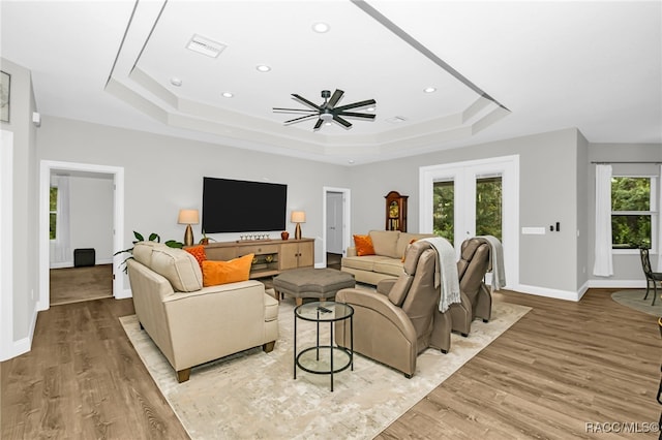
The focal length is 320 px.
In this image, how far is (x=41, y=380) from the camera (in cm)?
252

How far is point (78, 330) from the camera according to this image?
141 inches

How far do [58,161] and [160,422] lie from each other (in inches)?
164

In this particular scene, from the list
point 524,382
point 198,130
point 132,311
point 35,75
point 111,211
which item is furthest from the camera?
point 111,211

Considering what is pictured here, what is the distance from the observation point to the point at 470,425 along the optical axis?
2020mm

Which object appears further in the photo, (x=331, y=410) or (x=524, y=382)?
(x=524, y=382)

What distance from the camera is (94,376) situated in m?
2.59

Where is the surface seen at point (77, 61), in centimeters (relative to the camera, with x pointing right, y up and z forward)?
(-231, 145, 293)

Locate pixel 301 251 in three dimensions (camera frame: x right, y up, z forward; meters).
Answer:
(-0.63, -0.68, 6.91)

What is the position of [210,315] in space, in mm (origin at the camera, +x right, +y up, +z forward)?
(-962, -764, 2570)

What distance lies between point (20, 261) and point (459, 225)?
640 centimetres

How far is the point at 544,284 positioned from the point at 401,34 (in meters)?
4.57

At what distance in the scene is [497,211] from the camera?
19.2ft

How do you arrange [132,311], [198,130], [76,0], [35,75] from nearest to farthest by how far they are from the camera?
[76,0] < [35,75] < [132,311] < [198,130]

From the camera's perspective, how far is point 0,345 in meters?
2.83

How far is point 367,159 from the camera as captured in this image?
7.49 metres

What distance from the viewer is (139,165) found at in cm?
515

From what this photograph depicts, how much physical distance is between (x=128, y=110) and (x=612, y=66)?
5.36m

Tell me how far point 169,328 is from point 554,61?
3960 millimetres

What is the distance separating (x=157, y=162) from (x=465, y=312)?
511cm

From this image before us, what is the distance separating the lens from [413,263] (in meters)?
2.55

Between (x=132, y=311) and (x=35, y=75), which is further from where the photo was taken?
(x=132, y=311)
